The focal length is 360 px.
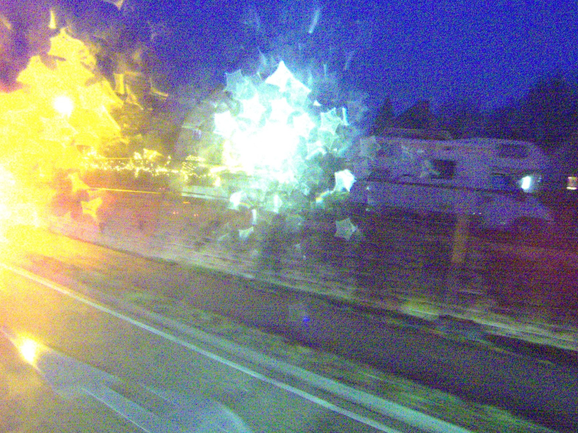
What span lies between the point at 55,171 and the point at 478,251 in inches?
590

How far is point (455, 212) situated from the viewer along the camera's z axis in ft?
34.0

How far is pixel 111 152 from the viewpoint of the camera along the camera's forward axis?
28.6 metres

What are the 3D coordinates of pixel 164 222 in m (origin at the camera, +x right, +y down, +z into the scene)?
(-3.46, 0.16, 9.98)

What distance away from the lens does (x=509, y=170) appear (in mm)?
10268

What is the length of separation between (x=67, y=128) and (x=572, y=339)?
17711 mm

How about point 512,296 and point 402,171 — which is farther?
point 402,171

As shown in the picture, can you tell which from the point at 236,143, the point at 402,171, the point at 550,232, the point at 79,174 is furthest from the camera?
the point at 236,143

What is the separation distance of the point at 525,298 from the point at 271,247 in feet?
19.4

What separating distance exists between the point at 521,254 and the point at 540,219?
288cm

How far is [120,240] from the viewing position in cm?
1091

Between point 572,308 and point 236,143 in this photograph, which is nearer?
point 572,308

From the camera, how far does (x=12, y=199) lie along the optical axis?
1554 centimetres

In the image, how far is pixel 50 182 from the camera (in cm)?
1417

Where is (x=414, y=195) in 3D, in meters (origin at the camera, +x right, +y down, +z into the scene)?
(3.75, -0.62, 10.68)

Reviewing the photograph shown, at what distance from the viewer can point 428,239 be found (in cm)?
838

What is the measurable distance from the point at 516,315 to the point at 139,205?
10079mm

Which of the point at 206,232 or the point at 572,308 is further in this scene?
the point at 206,232

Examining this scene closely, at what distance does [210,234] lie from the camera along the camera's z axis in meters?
9.68

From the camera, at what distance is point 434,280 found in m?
8.23

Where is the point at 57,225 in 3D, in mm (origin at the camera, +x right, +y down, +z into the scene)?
(-8463, 315, 13102)

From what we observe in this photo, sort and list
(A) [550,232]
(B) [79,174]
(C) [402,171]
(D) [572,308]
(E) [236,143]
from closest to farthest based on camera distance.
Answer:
(D) [572,308] < (A) [550,232] < (C) [402,171] < (B) [79,174] < (E) [236,143]

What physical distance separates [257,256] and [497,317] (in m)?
5.75
